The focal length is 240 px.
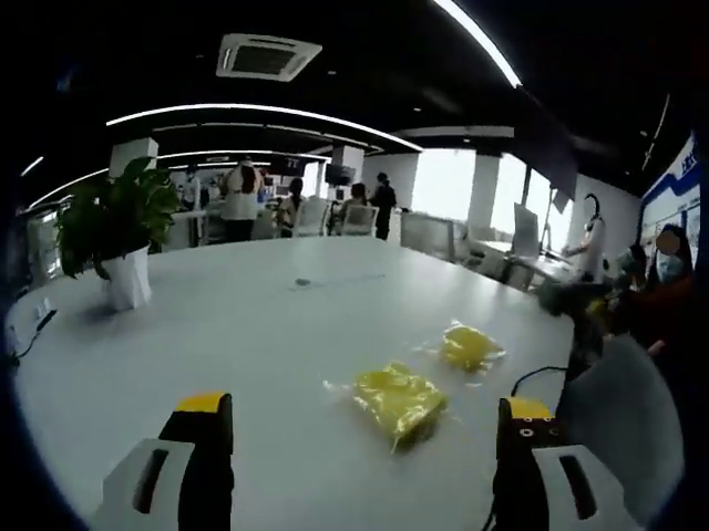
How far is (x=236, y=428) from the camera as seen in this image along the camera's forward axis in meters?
0.183

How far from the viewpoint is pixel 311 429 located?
0.207 m

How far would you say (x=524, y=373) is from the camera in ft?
1.056

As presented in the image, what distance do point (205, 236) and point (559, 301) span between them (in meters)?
3.566

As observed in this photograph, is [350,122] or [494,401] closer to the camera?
[494,401]

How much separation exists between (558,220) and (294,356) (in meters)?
4.037

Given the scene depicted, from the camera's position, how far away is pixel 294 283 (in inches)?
21.14

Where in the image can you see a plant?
[116, 226]

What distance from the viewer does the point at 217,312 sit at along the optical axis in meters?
0.365

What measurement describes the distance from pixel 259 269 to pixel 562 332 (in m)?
0.854

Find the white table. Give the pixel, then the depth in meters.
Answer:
(266, 332), 0.348 meters

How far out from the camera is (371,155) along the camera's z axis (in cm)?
537.6

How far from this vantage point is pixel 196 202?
8.027 ft

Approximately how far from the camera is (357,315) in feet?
1.457

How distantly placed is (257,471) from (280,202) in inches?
123.25

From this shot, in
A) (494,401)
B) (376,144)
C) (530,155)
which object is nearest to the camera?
(494,401)

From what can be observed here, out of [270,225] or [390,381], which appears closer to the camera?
[390,381]

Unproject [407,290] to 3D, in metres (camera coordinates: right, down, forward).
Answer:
(0.105, 0.007, 0.603)

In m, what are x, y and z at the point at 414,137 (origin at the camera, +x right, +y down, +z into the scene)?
(0.975, -3.019, 3.955)
